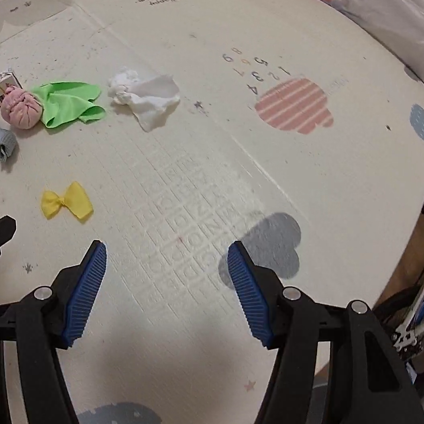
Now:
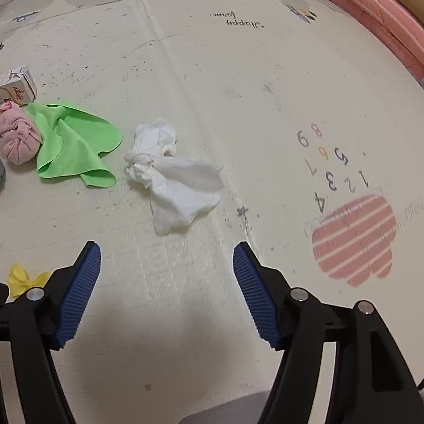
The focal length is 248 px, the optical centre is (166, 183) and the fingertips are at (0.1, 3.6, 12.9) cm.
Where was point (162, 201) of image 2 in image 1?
[141, 106]
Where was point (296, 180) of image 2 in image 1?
[230, 81]
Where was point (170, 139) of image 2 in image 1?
[134, 75]
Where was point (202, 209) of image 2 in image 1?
[170, 102]
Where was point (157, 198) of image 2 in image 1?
[138, 107]
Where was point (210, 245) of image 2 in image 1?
[184, 125]
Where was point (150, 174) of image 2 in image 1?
[129, 94]
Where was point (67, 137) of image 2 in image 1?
[61, 99]
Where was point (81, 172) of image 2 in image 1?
[79, 114]
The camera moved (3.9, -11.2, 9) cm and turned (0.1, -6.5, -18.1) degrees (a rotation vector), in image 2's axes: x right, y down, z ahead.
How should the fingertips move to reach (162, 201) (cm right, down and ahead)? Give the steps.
Same point in image 1: (141, 106)
Lens distortion: small
Without the rotation = (141, 106) rotated by (-0.1, 6.5, 18.1) degrees = (194, 107)
Disparity in y = 107 − 201 = -94 px
Pixels from centre = 107 − 183 = -76 px
Depth = (focal length × move down − pixels from centre × move ahead) ÷ disparity = (248 × (-11.2) − (-76) × 9) ÷ (-94) = (-2777.6 − (-684)) ÷ (-94) = -2093.6 ÷ (-94) = 22.3 cm
Right of the camera = (x − centre x) × depth ÷ focal length = (162 − 166) × 22.3 ÷ 248 = -0.4 cm
Down from the camera = (y − centre y) × depth ÷ focal length = (201 − 183) × 22.3 ÷ 248 = 1.6 cm
Offset = (right, down, depth) − fingertips = (-0.4, 1.6, 22.3) − (0.1, 3.6, 12.9) = (-0.5, -2.0, 9.4) cm
Would the fingertips close on that exact spot? no
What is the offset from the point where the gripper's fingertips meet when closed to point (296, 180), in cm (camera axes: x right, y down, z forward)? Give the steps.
Same point in image 1: (230, 81)
Lens distortion: too large to triangulate
Estimated depth ≈ 25.2 cm
Right of the camera ≈ 14.6 cm
Down from the camera ≈ -0.3 cm
Offset = (right, down, depth) − fingertips = (14.6, -0.3, 25.2) − (0.1, 3.6, 12.9) = (14.5, -3.9, 12.3) cm
Would the fingertips close on that exact spot? no
